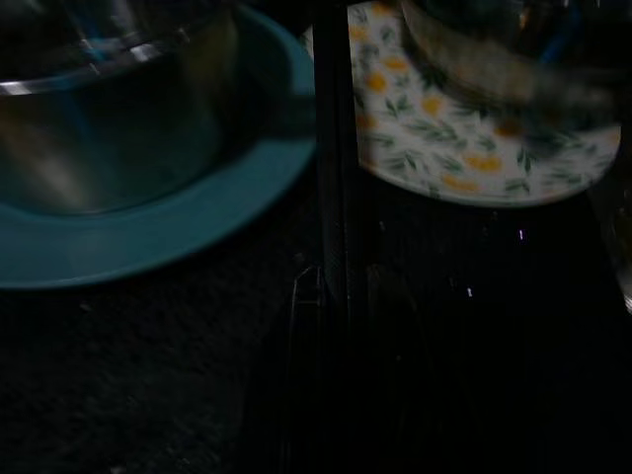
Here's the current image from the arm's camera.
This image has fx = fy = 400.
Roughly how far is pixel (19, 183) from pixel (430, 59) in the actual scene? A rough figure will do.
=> 22 cm.
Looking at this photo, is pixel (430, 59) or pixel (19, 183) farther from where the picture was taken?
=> Pixel (430, 59).
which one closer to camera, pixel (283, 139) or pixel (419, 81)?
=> Pixel (283, 139).
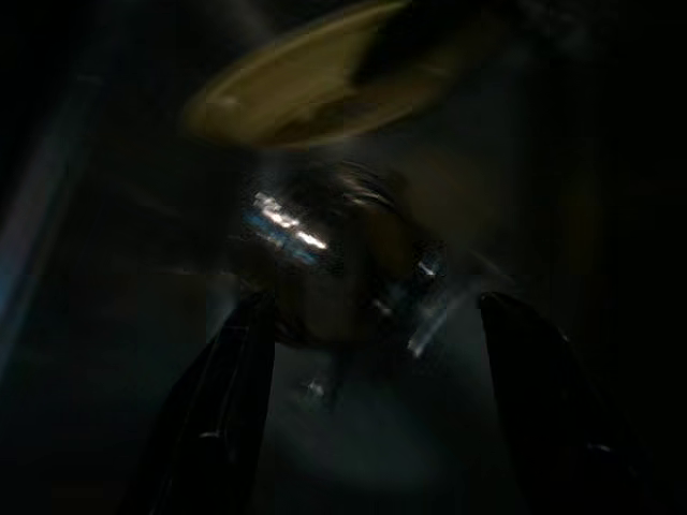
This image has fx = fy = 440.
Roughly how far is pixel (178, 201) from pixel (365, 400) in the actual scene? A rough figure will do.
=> 24 cm.
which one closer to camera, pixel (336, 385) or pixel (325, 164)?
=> Pixel (336, 385).
